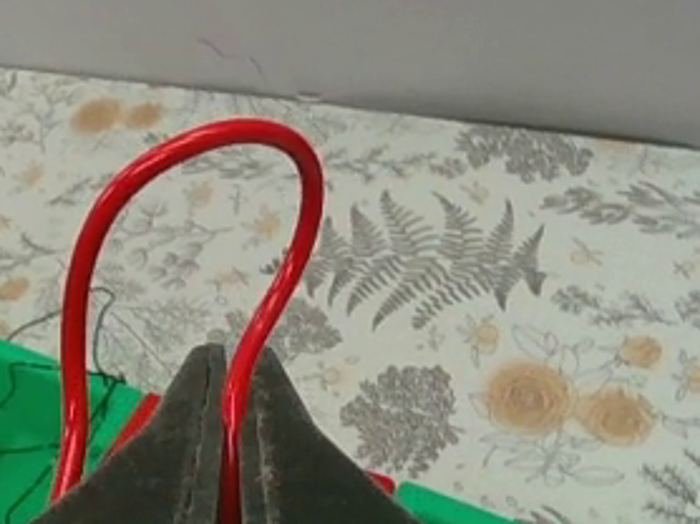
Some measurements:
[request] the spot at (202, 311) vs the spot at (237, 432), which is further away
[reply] The spot at (202, 311)
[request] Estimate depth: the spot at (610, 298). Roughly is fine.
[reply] 51 centimetres
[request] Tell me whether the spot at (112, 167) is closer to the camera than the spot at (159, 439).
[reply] No
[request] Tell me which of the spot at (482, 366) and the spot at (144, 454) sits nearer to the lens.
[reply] The spot at (144, 454)
